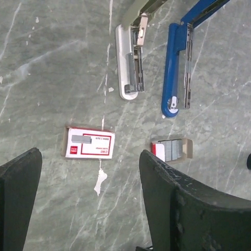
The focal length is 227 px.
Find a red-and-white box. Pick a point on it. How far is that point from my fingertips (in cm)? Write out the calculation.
Where the fingertips would meet: pixel (89, 153), depth ≈ 14.9 cm
Red-and-white box: pixel (89, 142), depth ≈ 29.2 cm
Ahead = object depth - fingertip depth = 29.2 - 14.9 = 14.3 cm
Right of the fingertips ≈ -0.6 cm
Down from the fingertips ≈ 0.3 cm
Distance = sqrt(ahead^2 + right^2 + down^2) = sqrt(14.3^2 + (-0.6)^2 + 0.3^2) = 14.3 cm
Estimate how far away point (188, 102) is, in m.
0.360
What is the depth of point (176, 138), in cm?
39.7
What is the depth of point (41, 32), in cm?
26.7
